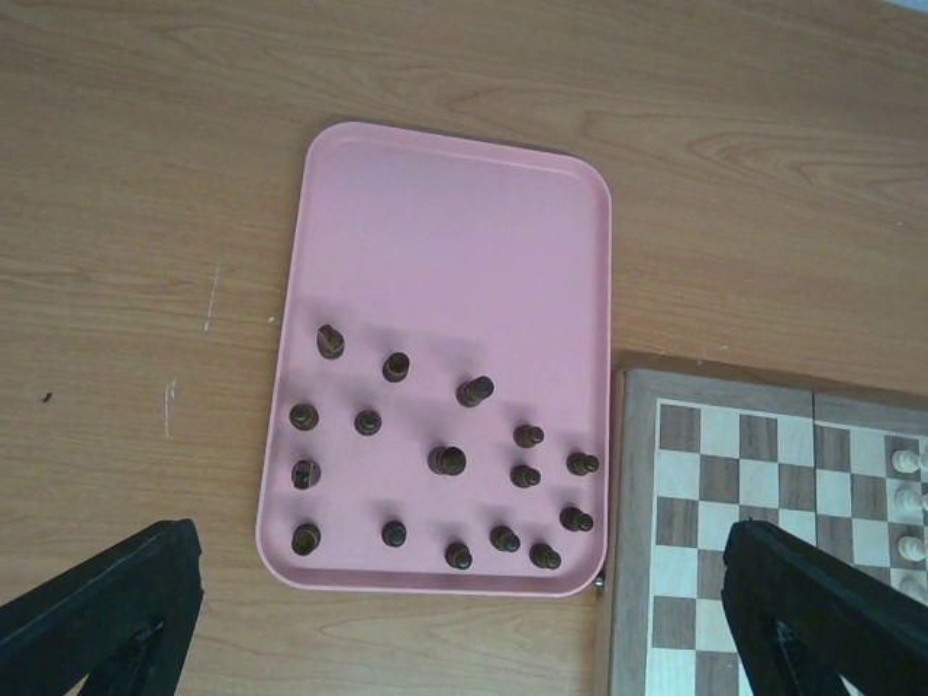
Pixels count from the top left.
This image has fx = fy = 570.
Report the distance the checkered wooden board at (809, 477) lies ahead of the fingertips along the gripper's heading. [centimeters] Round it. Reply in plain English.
25cm ahead.
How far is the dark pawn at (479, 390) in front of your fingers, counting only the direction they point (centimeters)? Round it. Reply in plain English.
22cm ahead.
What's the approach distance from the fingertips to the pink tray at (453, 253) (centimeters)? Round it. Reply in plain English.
32cm or so.
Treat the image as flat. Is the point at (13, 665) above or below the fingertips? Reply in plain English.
In the image, the point at (13, 665) is below the fingertips.
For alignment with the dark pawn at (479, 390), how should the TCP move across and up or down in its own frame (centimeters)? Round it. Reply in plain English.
Shift 1cm to the right and 9cm down.
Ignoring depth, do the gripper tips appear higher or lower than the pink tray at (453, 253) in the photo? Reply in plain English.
The gripper tips are lower in the photo.
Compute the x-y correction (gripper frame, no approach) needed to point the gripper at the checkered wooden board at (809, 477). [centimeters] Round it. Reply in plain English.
It's 24cm to the right and 17cm down.
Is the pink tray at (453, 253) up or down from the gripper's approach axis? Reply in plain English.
Shift down.
